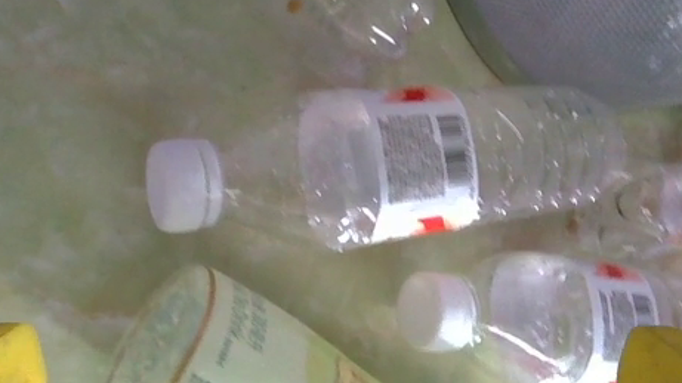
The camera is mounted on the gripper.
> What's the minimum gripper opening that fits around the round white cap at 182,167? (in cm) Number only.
2.6
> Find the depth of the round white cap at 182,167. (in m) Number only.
0.194
